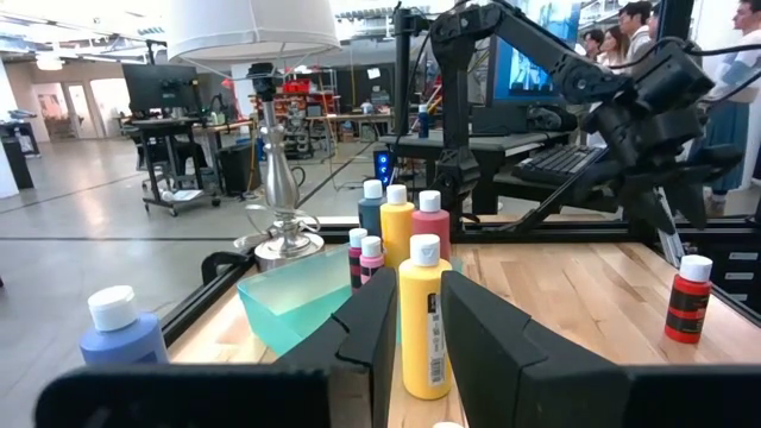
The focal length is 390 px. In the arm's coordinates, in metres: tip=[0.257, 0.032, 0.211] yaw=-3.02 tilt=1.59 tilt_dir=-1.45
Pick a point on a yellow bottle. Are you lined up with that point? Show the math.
Yellow bottle: pixel (425, 320)
Spot straight below the gripper: below the image
Offset right in the image ~ 0.019 m
Offset up in the image ~ 0.206 m
Image right, in the arm's axes = (cos(yaw), sin(yaw)) = (cos(-3.02), sin(-3.02)) = (-0.993, -0.121)
Image up, in the arm's axes = (-sin(yaw), cos(yaw)) = (0.121, -0.993)
Move = offset right * image right + offset up * image up = 0.019 * (-0.993, -0.121) + 0.206 * (0.121, -0.993) = (0.006, -0.207) m
Goal = tip + move = (0.257, 0.032) + (0.006, -0.207) = (0.263, -0.175) m
Length of the move = sqrt(0.006**2 + (-0.207)**2) = 0.207 m
Lined up (within 0.02 m)? 0.207 >= 0.02, so no
